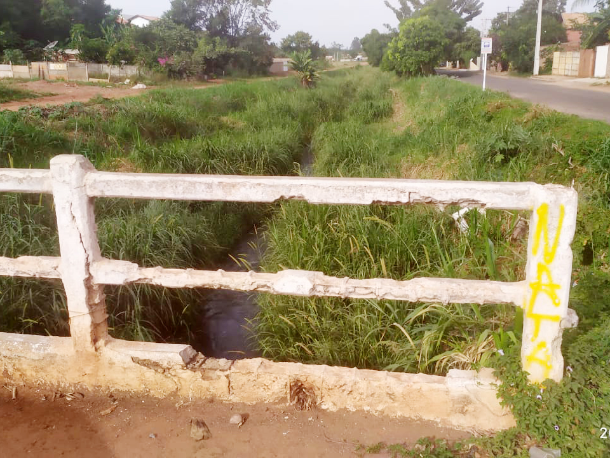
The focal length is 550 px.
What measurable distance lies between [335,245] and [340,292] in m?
3.04

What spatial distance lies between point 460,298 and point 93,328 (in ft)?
5.67

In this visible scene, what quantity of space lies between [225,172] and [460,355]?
6508 millimetres

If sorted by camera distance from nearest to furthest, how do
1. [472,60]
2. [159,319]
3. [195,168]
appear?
[159,319] → [195,168] → [472,60]

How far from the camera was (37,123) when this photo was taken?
8.71 meters

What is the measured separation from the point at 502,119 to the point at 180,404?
748 centimetres

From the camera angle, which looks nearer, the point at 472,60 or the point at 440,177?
the point at 440,177

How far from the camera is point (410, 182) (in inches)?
88.4

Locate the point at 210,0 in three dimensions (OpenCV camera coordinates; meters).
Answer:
(-6.38, -15.38, 37.37)

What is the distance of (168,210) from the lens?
683 cm

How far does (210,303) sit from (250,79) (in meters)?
28.2

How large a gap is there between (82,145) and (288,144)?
154 inches

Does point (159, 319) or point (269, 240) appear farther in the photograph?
point (269, 240)

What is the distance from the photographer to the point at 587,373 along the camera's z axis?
235 cm

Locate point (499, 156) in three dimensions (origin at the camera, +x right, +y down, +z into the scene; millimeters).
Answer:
(2260, -840, 6239)

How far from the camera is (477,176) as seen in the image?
6.11m

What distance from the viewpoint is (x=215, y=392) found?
268 cm

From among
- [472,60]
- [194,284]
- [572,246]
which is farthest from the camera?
[472,60]

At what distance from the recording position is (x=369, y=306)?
14.4 feet

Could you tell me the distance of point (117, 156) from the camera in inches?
340

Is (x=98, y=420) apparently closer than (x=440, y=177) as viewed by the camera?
Yes

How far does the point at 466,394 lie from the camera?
2.38 metres

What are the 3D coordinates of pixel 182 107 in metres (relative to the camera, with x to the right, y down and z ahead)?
(-2.78, -2.76, 12.67)
